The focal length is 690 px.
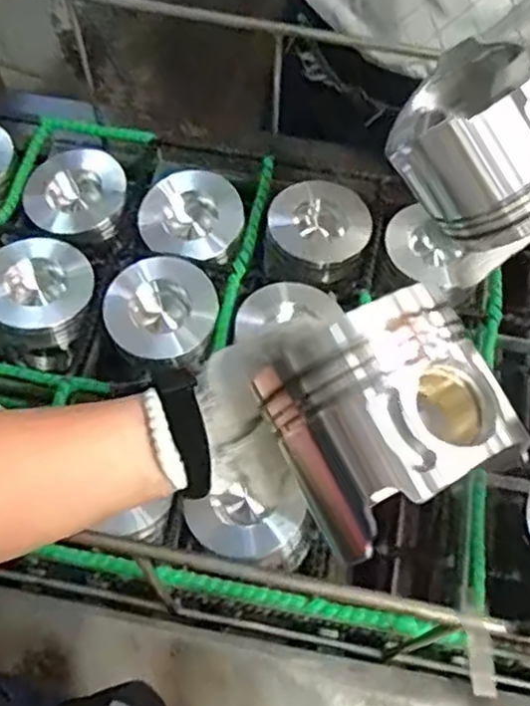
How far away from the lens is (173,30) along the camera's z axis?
137.5 centimetres

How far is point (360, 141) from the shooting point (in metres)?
0.848

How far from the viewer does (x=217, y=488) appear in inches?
16.06

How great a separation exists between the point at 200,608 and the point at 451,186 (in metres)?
0.437

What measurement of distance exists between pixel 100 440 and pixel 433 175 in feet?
0.893

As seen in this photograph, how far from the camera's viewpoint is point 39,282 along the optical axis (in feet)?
2.316

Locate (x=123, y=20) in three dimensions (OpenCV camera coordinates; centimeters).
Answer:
(-26.8, -62.8, 133.0)

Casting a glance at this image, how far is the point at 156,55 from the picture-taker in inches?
55.81

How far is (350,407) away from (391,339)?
36 millimetres

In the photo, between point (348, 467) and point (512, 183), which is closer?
point (348, 467)

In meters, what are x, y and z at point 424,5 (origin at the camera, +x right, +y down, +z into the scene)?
(0.147, -0.319, 0.644)

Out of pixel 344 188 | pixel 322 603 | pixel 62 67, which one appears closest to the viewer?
pixel 322 603

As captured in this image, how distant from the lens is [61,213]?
761 millimetres

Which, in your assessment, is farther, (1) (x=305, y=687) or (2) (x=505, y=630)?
(1) (x=305, y=687)

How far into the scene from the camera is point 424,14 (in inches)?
25.57

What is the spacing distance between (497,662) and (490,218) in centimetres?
42.4

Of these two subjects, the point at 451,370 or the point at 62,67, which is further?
the point at 62,67

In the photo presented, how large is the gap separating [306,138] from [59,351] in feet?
1.294

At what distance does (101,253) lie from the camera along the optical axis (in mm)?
727

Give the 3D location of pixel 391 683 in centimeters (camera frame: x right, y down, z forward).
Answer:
(10.8, 28.4, 58.9)

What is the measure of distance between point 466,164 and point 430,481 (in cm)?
23.4

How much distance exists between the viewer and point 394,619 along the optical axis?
1.827 ft

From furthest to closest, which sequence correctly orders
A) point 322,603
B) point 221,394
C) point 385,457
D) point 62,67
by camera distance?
point 62,67 > point 322,603 > point 221,394 > point 385,457
